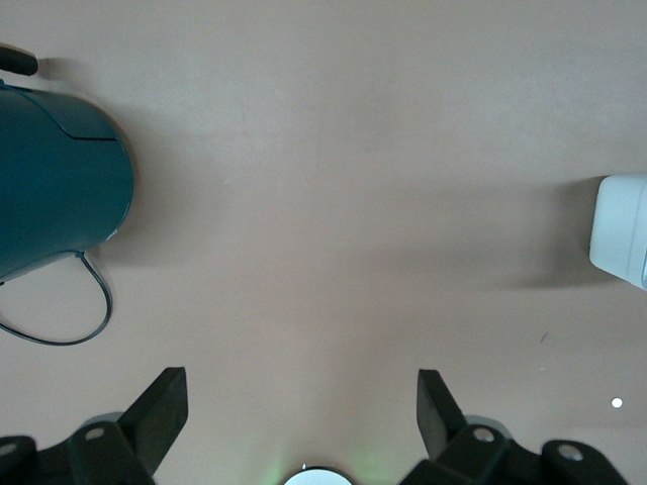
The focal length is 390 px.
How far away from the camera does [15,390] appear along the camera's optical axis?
2.235 ft

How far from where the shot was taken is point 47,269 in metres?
0.625

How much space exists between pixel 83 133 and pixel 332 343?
1.521 feet

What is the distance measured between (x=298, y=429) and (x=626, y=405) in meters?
0.571

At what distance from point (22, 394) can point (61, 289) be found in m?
0.221

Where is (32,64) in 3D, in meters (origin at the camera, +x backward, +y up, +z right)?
(-0.530, 0.249, -0.400)

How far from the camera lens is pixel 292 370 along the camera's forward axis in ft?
2.177

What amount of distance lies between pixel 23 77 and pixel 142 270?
31.8cm

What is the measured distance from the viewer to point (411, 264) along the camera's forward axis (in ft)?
2.020

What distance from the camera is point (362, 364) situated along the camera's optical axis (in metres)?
0.659

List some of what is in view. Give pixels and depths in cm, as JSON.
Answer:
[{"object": "bin", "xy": [622, 228], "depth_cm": 52.6}]

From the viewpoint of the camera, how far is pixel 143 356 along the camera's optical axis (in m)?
0.661

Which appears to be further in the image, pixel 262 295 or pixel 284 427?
pixel 284 427

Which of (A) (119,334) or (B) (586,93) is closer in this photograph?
(B) (586,93)

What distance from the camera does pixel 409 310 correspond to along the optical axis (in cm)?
63.5

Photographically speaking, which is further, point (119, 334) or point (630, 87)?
point (119, 334)

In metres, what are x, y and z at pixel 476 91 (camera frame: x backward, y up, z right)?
(-0.553, 0.221, 0.213)

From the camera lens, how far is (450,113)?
22.09 inches
